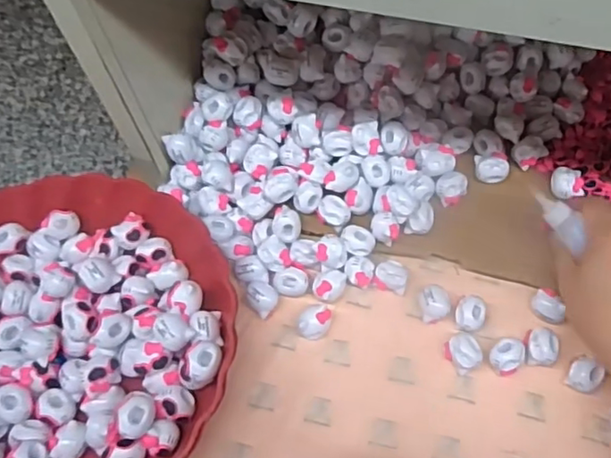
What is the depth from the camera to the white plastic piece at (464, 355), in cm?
40.4
